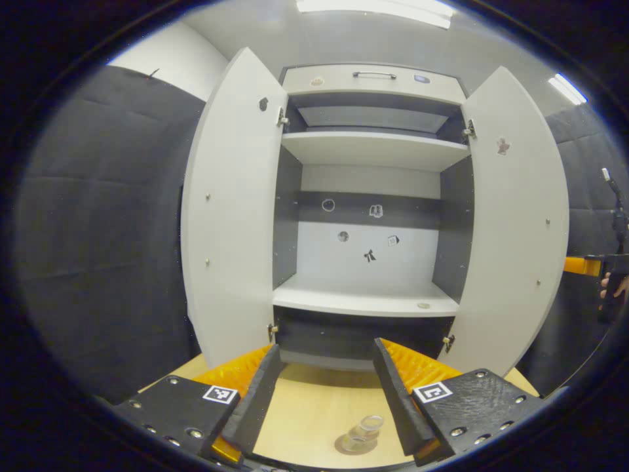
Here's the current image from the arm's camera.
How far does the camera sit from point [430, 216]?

66.7 cm

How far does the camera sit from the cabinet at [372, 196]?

71.0 cm

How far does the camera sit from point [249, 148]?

35.6 cm

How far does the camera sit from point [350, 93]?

44.4 cm

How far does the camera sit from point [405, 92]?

39.2 cm

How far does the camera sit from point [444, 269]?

58.1 cm

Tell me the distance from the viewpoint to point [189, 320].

92.2 cm

